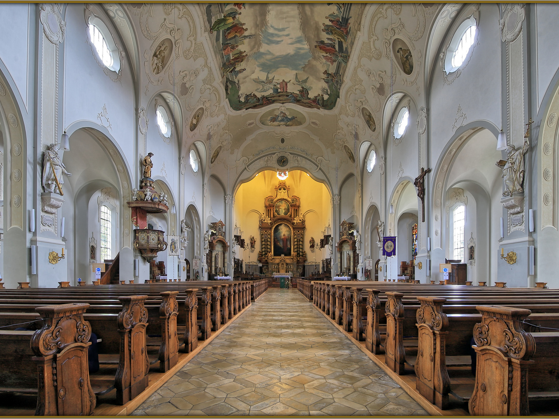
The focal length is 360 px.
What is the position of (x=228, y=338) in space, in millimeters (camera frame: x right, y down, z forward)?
(-822, 2064, 5773)

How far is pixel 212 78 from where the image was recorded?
49.5ft

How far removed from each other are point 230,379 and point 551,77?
7133 millimetres

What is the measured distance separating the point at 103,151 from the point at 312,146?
13666 millimetres

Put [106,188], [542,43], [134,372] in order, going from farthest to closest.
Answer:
[106,188], [542,43], [134,372]

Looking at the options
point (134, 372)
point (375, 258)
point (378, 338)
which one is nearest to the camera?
point (134, 372)

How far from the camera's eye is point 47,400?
6.85 ft

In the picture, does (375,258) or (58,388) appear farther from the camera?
(375,258)

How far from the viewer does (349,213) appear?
2231 cm

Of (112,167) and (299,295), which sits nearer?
(112,167)

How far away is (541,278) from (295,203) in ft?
81.7

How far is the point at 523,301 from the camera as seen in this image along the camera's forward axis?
3.55 metres

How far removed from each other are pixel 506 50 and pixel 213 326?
809 cm

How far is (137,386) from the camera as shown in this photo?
3.00 m

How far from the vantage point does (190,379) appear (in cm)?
364

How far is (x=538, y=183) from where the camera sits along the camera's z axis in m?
6.55

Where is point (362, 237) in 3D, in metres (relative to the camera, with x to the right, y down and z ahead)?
(4.52, 1.53, 19.53)

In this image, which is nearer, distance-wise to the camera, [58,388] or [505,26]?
[58,388]

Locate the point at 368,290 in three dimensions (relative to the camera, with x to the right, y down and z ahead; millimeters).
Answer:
(1137, 1037, 4589)

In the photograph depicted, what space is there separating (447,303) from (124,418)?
2981 millimetres

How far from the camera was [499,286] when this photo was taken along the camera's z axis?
7.18 metres

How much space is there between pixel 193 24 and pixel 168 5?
1221mm

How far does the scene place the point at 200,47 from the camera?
13.0m
